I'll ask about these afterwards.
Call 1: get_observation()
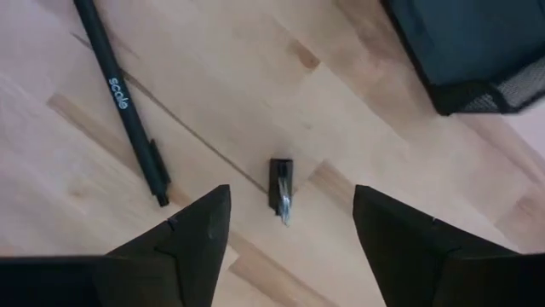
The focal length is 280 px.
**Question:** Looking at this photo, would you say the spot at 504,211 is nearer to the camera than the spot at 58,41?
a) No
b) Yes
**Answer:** a

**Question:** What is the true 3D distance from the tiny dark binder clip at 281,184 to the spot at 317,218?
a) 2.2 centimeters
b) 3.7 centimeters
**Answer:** b

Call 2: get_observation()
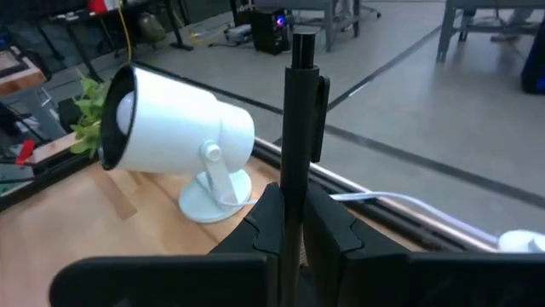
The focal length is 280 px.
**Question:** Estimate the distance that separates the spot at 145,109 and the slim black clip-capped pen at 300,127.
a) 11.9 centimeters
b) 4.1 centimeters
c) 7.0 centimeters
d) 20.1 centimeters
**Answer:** d

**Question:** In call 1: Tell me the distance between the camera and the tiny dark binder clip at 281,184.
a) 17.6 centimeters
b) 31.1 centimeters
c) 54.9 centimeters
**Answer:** a

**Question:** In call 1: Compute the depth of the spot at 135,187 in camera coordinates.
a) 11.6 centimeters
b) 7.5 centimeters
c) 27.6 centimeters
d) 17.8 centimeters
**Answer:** d

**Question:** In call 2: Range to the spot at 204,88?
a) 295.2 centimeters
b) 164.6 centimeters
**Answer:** a

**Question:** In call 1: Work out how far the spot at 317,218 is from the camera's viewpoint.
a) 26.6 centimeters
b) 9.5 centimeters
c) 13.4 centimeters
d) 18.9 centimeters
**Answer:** d

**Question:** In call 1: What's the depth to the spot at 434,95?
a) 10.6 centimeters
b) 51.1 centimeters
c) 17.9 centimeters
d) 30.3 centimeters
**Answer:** c

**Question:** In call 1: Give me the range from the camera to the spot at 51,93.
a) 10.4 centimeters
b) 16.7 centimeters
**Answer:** b

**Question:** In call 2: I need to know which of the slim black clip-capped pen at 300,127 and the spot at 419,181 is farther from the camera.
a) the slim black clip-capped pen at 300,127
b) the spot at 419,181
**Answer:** b

